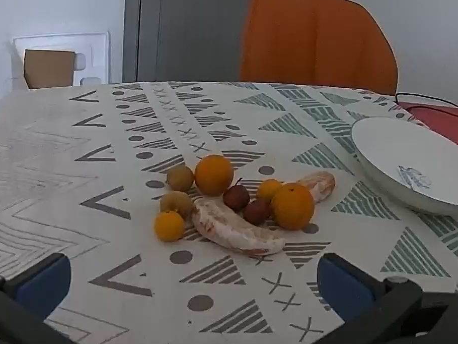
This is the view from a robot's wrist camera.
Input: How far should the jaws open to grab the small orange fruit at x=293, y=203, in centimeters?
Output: 3.9
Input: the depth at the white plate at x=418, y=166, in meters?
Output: 0.445
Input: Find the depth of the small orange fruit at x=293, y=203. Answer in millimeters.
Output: 320
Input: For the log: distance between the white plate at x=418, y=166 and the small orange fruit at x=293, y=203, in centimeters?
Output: 25.3
